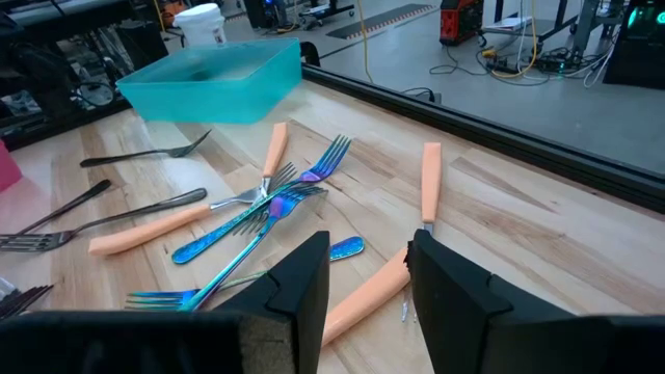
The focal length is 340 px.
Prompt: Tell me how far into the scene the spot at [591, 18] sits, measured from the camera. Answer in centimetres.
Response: 241.7 centimetres, roughly.

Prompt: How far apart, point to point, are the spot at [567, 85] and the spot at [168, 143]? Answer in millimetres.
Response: 2706 millimetres

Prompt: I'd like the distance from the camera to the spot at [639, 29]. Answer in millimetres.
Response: Approximately 2026 millimetres.

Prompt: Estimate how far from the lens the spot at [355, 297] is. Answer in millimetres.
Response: It's roughly 223 millimetres from the lens.

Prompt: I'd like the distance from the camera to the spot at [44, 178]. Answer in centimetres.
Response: The depth is 46.0 centimetres.

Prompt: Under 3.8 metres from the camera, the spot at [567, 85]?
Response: Yes

